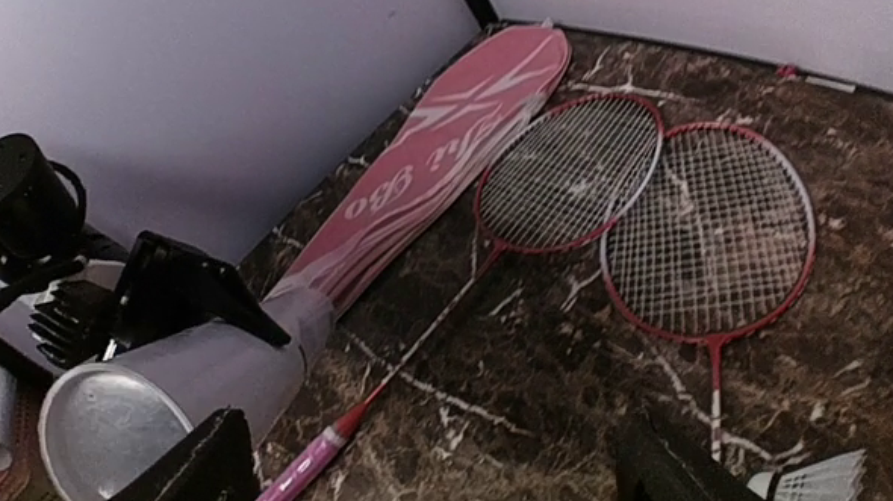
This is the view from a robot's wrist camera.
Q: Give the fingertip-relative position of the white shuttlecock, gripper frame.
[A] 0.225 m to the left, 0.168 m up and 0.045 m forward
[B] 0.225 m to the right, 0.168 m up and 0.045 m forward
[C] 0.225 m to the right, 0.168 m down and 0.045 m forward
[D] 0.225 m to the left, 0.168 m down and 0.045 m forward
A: C
